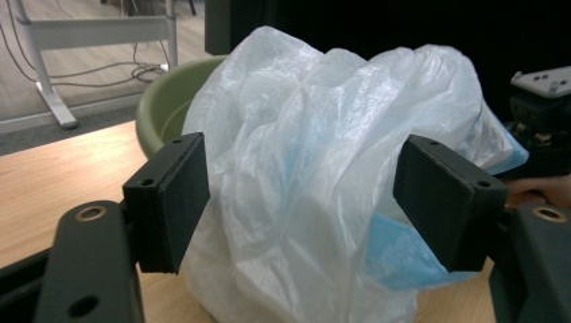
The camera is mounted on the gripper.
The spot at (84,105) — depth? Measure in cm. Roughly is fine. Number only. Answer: 157
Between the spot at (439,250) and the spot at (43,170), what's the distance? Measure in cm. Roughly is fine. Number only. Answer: 47
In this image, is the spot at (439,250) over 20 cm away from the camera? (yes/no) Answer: No.
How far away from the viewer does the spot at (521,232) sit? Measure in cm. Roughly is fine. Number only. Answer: 6
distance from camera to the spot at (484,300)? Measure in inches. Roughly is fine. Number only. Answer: 13
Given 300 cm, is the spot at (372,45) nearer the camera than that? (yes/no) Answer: Yes.
